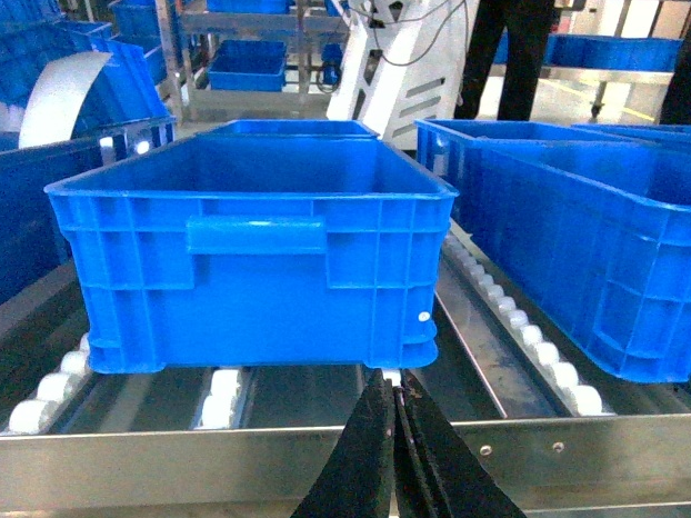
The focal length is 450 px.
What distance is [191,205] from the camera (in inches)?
13.12

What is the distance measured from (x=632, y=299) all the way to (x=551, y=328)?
15.3 cm

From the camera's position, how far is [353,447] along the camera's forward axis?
2.90 inches

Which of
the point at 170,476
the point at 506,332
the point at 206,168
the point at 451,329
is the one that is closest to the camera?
the point at 170,476

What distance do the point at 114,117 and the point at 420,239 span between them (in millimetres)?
712

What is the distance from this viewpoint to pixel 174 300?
368 millimetres

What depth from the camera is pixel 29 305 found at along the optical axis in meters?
0.48

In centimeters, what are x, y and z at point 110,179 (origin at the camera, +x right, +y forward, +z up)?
(-21.8, 42.4, 7.4)

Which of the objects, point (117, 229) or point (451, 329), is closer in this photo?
point (117, 229)

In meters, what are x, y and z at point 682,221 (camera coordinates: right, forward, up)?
(0.257, 0.335, 0.029)

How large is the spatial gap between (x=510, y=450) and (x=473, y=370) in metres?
0.08

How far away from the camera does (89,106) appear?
0.75 meters

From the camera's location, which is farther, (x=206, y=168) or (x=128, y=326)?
(x=206, y=168)

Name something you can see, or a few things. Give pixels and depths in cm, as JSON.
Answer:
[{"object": "crate", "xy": [259, 292], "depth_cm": 36.8}]

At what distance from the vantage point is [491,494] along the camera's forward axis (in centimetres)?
6.6

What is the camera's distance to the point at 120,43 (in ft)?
3.00

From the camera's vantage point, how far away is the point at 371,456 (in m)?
0.07

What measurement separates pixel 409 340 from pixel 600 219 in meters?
0.21
